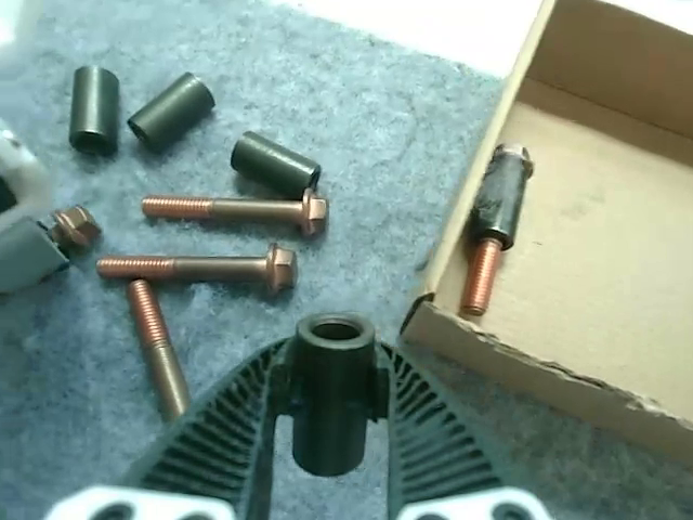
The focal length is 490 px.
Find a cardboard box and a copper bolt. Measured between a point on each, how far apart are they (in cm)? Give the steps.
Cardboard box: at (586, 329), depth ≈ 19.3 cm
Copper bolt: at (157, 349), depth ≈ 17.3 cm
Offset across the image ≈ 16.0 cm
Depth offset = 19.3 − 17.3 = 2.0 cm
Straight-line distance = √(offset across the image² + depth offset²) = √(16.0² + 2.0²) = 16.1 cm
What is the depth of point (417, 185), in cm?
21.5
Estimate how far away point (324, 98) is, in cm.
23.0
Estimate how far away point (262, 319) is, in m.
0.187
